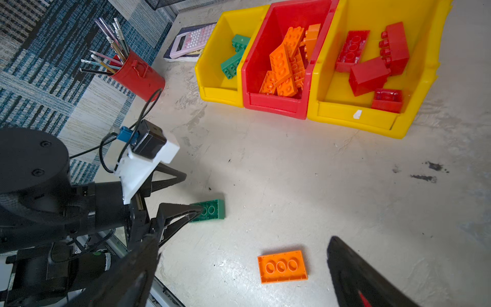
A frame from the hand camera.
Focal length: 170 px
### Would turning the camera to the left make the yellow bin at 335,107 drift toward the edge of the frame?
yes

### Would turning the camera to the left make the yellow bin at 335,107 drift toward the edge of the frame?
yes

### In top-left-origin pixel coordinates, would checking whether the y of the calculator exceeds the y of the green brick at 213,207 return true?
no

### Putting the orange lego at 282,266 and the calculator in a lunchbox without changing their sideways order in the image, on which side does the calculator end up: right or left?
left

